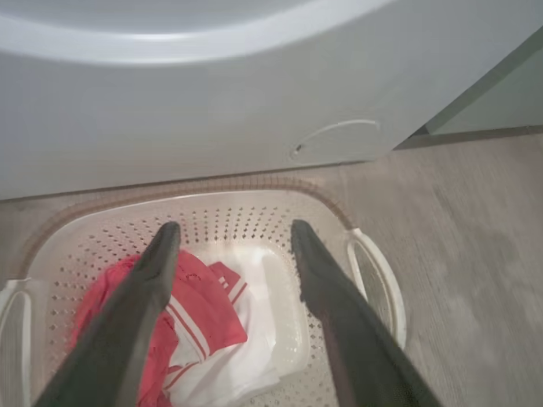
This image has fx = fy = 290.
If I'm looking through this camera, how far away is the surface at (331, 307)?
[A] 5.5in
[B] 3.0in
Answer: B
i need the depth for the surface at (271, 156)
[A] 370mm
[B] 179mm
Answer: A
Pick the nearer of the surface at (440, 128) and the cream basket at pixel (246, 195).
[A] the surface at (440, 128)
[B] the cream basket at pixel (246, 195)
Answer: B
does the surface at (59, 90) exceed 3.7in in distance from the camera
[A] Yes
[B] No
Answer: A
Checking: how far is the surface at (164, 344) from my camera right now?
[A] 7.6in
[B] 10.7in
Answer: B
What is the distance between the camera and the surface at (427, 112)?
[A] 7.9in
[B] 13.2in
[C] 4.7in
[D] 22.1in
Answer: B
